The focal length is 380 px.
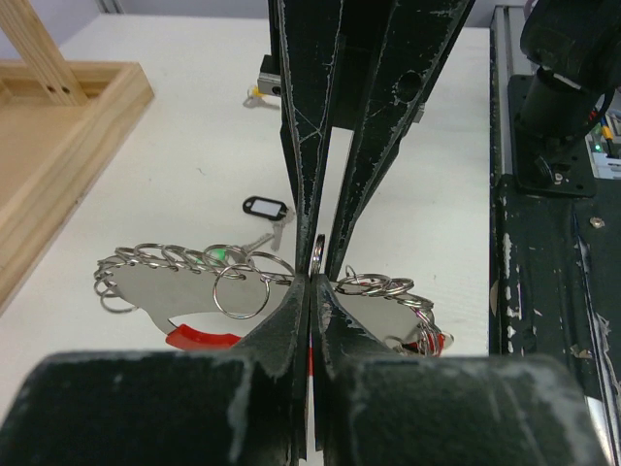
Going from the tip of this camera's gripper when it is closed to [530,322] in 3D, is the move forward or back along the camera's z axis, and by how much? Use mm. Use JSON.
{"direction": "forward", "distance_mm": 139}

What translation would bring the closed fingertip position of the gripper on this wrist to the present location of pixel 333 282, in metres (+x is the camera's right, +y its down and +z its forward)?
(0.009, 0.000, 0.000)

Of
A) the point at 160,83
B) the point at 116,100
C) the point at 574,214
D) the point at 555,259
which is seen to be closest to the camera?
the point at 555,259

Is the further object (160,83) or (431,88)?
(160,83)

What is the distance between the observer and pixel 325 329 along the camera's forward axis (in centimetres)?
9.0

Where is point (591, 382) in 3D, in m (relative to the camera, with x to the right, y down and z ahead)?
(0.190, 0.103, 0.259)

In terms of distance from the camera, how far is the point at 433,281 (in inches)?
12.55

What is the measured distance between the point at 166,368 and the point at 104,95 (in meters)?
0.499

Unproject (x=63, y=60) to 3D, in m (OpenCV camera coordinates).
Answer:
(-0.327, -0.222, 0.484)

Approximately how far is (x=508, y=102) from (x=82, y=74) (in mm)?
545

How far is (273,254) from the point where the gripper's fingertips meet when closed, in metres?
0.202

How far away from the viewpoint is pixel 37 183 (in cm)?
35.8

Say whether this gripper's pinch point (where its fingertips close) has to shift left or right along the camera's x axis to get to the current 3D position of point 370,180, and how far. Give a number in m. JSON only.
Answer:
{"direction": "right", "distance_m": 0.021}

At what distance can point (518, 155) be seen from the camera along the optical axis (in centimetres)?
38.4

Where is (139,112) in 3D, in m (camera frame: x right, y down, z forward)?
(-0.232, -0.157, 0.492)

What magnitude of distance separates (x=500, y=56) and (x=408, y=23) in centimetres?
49.5

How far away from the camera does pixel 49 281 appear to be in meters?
0.351

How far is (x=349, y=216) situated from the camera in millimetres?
137

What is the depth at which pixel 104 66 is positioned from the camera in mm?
488

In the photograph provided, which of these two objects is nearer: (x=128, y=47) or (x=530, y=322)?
(x=530, y=322)

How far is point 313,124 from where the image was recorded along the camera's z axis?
12.8 centimetres

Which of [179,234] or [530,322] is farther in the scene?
[179,234]

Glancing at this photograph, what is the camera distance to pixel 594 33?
0.291 meters

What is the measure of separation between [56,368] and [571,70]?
1.301 ft

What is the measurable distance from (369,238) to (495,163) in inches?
6.47

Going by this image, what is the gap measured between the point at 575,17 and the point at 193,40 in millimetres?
539

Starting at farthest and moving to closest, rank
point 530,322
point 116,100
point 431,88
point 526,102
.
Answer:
point 116,100
point 526,102
point 530,322
point 431,88
